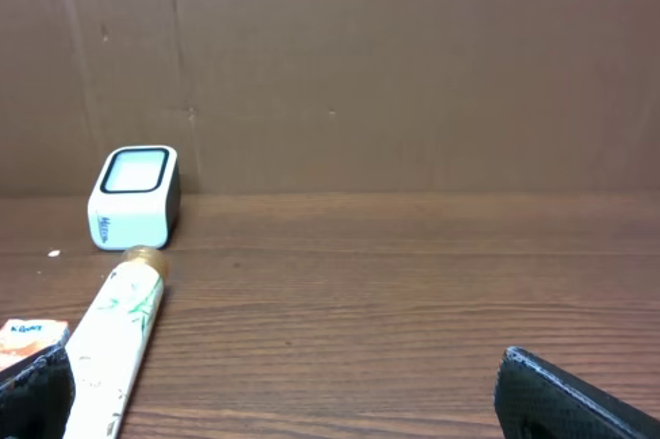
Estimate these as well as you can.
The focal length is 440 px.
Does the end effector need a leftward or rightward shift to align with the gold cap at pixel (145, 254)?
Left.
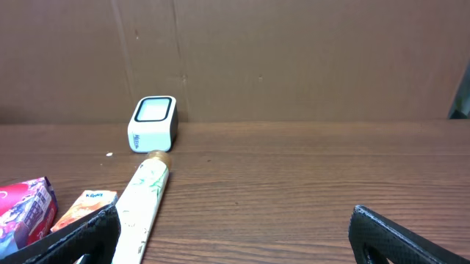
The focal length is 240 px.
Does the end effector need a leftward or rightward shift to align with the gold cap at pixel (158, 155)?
Left.
